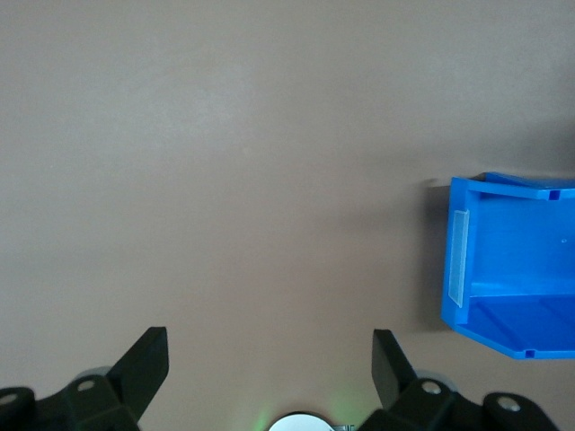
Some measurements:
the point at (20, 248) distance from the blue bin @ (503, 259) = 85.7 centimeters.
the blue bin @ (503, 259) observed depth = 59.9 centimeters.
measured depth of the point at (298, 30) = 52.1 centimeters.
